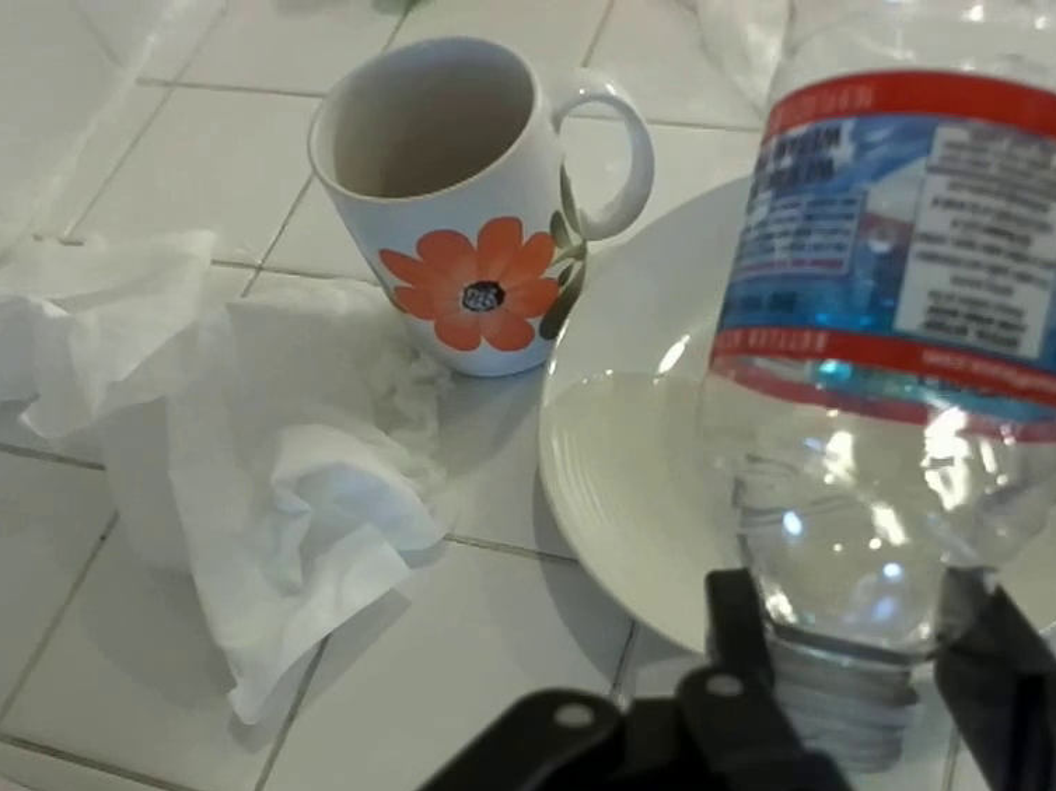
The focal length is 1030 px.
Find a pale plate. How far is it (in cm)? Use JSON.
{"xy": [623, 475], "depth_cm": 36.6}
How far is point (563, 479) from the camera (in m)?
0.354
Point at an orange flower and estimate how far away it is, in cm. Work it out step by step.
Location: (523, 289)
Edge pixels: (400, 306), (543, 276)
Size in the image = sqrt((543 - 400)^2 + (306 - 276)^2) = 146 px
Real size ≈ 5.4 cm
Distance = focal length * real size / size in the image = 1030 * 5.4 / 146 = 38.1 cm
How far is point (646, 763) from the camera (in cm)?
11.9
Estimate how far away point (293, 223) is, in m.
0.480
